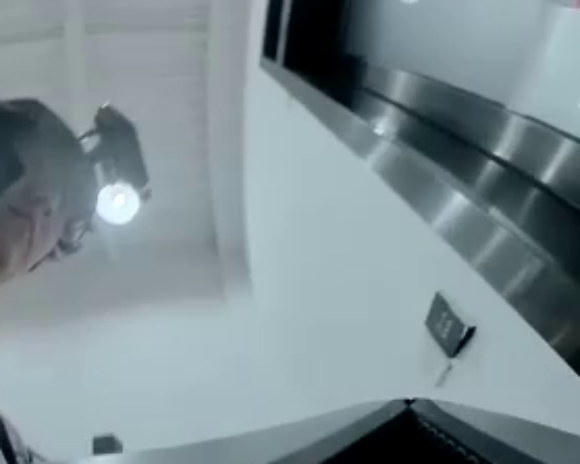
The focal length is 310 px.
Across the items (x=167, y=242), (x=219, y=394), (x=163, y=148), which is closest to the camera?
(x=219, y=394)

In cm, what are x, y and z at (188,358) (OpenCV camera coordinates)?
(-137.7, 157.9, 409.2)

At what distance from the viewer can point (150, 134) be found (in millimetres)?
4687

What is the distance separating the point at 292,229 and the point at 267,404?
105.10 inches

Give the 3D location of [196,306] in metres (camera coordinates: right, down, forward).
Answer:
(-1.392, 1.059, 4.768)

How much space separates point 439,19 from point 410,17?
149 millimetres

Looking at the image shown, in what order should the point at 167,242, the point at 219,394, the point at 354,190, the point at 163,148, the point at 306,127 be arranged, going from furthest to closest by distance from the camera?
the point at 167,242, the point at 163,148, the point at 219,394, the point at 306,127, the point at 354,190

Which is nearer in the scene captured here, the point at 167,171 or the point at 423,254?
the point at 423,254

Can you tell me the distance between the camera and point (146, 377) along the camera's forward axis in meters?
3.933

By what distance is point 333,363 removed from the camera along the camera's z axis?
1.164m

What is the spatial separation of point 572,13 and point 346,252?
2.604 ft

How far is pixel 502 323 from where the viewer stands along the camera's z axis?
1.143 feet

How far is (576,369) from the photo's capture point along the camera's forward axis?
0.197 m

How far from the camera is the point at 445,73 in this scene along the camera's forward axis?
0.653m

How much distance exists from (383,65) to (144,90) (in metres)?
4.412

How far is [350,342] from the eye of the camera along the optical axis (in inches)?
37.89

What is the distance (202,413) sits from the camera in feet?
11.447

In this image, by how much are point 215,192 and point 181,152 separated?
776 mm

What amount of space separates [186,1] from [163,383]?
4.751 meters

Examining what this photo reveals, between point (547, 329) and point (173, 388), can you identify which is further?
point (173, 388)

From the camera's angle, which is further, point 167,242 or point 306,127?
point 167,242

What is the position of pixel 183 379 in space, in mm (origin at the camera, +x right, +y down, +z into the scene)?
(-1394, 1759, 3864)

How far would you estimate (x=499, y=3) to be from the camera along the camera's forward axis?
18.20 inches
